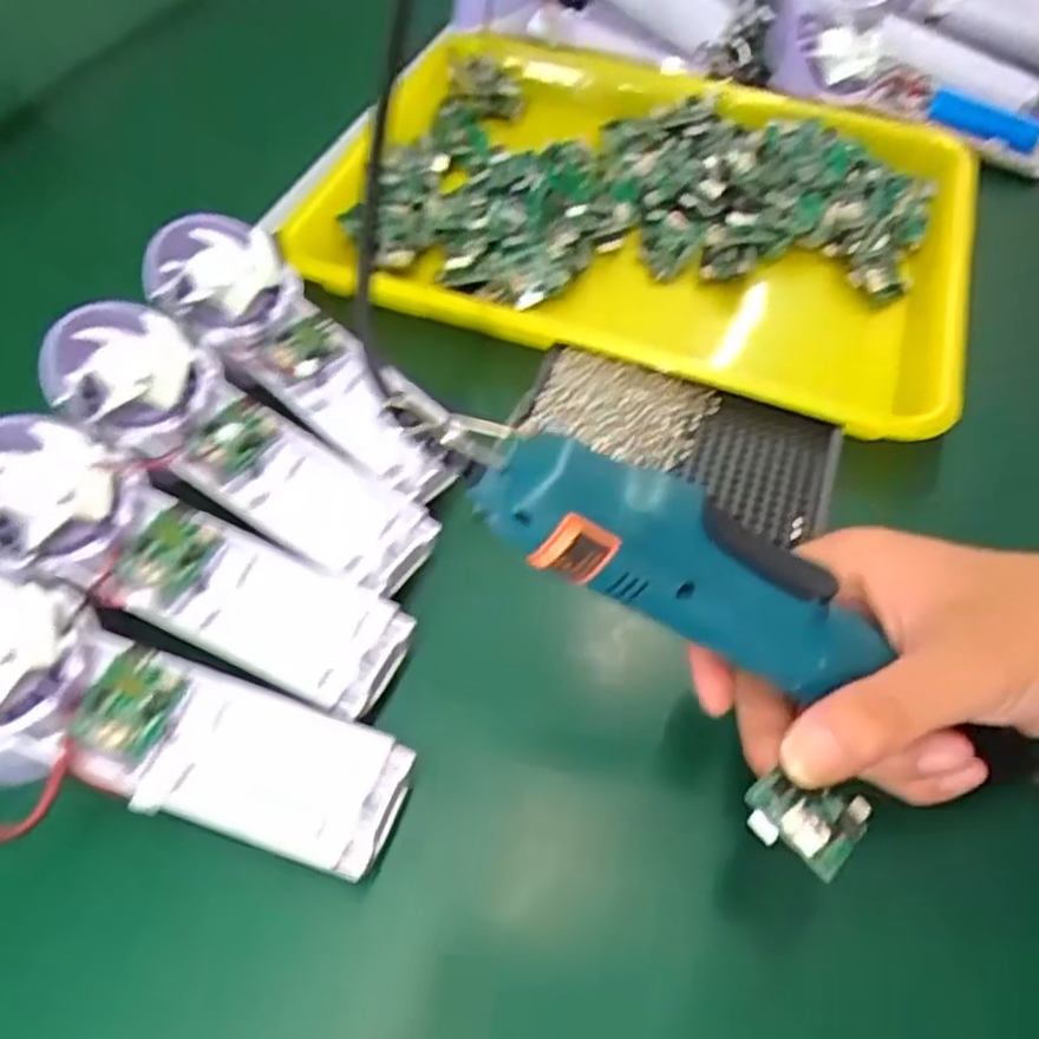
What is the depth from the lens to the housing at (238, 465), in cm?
33.7
